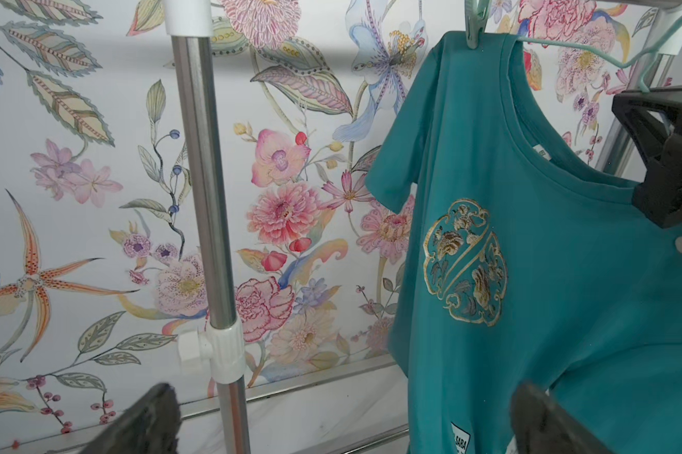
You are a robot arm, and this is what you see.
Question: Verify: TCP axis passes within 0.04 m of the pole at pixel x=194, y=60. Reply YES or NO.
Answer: NO

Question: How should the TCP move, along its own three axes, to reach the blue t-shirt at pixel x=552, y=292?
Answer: 0.192 m right, then 0.125 m down, then 0.192 m forward

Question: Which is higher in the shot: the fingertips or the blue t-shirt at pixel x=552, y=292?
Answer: the blue t-shirt at pixel x=552, y=292

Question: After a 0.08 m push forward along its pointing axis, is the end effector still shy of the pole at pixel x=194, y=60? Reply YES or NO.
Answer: YES

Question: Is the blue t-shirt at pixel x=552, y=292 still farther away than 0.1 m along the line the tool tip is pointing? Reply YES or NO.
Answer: YES

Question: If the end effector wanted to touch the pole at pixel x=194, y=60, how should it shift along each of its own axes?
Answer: 0.080 m left, then 0.070 m up, then 0.135 m forward

